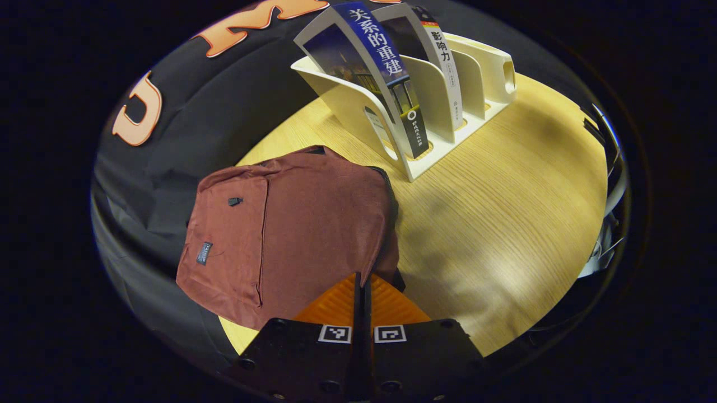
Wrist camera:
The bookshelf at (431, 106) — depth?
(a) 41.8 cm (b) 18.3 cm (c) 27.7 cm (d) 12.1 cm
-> b
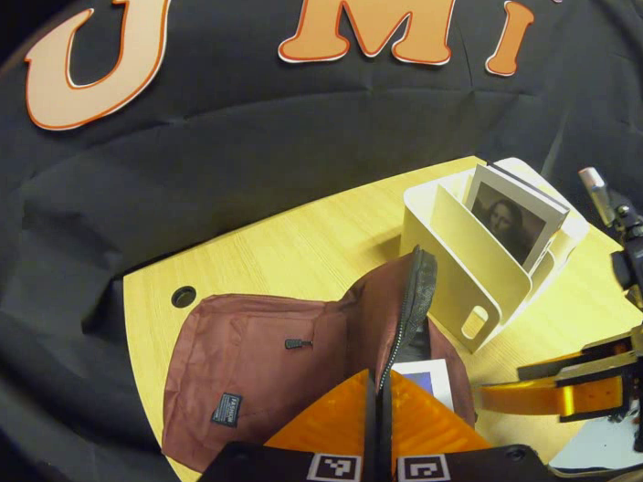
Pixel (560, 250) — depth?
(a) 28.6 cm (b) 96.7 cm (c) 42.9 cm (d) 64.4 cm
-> c
